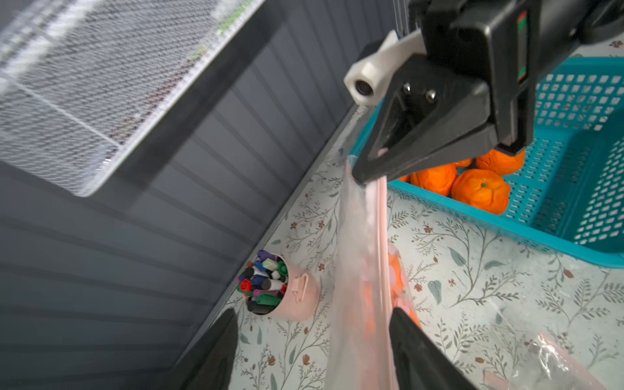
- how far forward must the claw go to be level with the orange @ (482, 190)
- 0.223 metres.
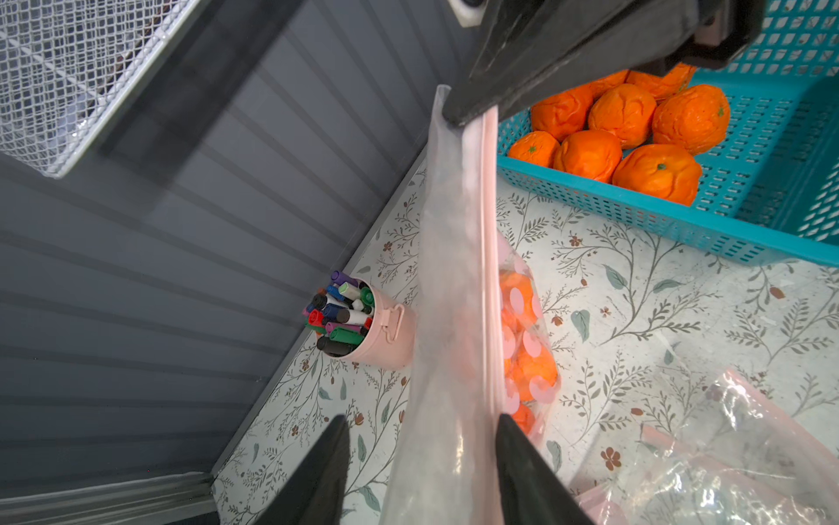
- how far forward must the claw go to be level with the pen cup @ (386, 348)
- 0.210 metres.
